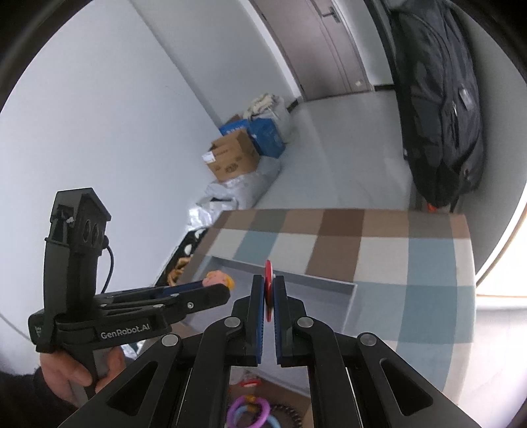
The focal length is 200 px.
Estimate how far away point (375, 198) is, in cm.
80.3
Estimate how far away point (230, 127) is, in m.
1.209
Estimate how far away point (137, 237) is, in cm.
89.9
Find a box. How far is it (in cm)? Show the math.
Pixel: (231, 156)
Endpoints: (209, 168), (253, 145)
Size in pixels = √((253 - 209)² + (168 - 145)²) = 50 px
True size ≈ 29.1 cm
Distance from the camera = focal length · true size / size in pixels = 200 · 29.1 / 50 = 116.4 cm
